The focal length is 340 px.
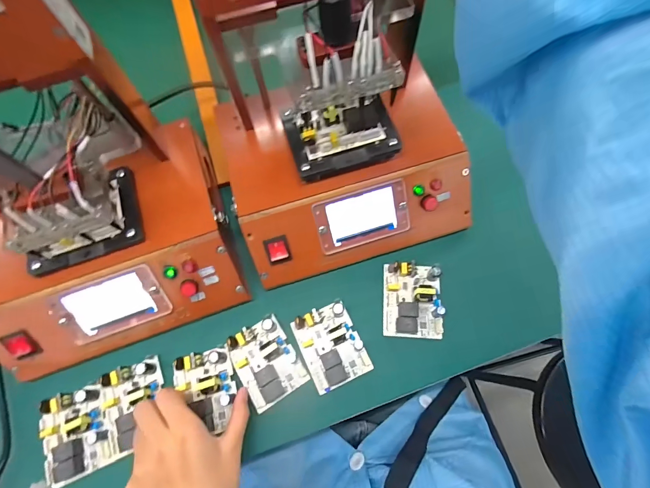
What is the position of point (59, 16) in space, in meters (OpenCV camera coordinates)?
(-0.182, -0.156, 0.236)

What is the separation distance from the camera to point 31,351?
34.2 cm

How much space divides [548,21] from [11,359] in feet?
1.66

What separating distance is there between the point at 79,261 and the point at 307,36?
29.3 centimetres

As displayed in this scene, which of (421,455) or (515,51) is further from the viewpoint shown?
(421,455)

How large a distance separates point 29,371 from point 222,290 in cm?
21.5

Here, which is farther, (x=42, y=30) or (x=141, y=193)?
(x=141, y=193)

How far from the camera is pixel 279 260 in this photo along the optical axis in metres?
0.37

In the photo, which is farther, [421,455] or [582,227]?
[421,455]

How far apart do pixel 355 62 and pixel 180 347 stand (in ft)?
1.14

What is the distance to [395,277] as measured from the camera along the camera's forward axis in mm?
389

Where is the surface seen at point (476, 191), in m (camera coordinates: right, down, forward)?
(0.168, -0.058, 0.380)

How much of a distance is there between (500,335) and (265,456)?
350 mm

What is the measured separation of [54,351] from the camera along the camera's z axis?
1.162ft

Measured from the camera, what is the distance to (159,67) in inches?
23.16

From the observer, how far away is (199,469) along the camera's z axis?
281 mm

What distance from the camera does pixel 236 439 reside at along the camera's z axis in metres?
0.31

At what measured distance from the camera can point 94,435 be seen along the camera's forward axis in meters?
0.33

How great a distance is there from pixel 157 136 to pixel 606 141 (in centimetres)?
39.0

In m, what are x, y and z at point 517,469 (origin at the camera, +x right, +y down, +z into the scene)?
(0.451, 0.528, 0.805)

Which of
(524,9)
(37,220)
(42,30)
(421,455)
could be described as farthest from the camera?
(421,455)

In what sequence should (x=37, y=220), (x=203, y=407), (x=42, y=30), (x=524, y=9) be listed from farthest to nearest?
(x=203, y=407) → (x=37, y=220) → (x=42, y=30) → (x=524, y=9)

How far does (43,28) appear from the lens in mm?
231
